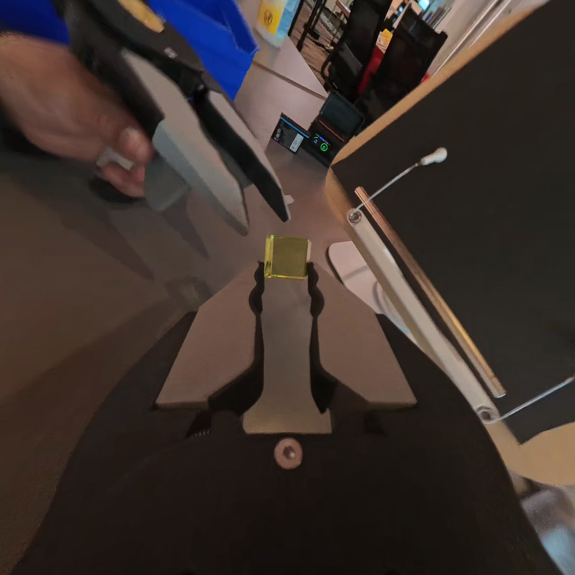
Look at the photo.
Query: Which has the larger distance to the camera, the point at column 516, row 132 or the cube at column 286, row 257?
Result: the point at column 516, row 132
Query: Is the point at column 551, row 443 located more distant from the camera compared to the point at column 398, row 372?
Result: yes
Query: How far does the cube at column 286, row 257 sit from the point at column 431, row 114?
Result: approximately 8.2 in
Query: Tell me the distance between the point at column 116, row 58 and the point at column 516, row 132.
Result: approximately 11.0 in
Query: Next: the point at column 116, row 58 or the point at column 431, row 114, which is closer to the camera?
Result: the point at column 116, row 58
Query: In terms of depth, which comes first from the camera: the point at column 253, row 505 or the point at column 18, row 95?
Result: the point at column 253, row 505
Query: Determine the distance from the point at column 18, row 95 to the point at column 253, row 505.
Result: approximately 9.2 in
